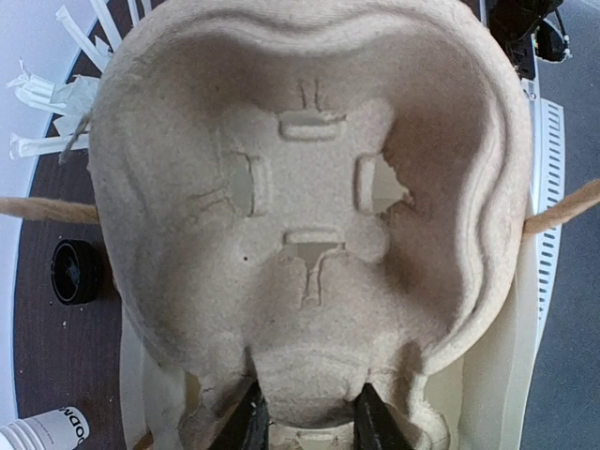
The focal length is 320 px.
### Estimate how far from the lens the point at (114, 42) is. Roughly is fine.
9 inches

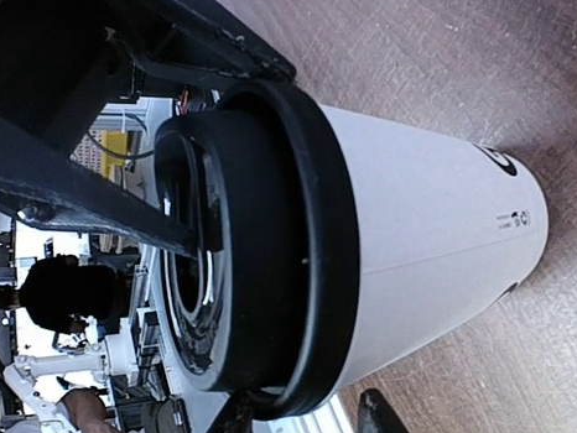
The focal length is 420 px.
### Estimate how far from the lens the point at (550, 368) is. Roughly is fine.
5 inches

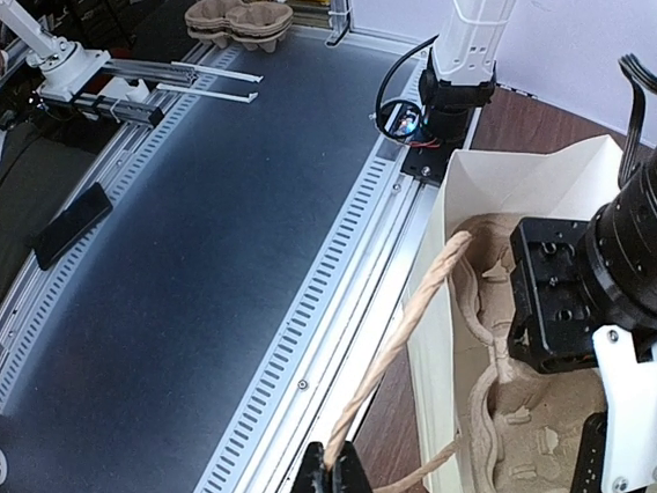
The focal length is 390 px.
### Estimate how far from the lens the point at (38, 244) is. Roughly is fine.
21 inches

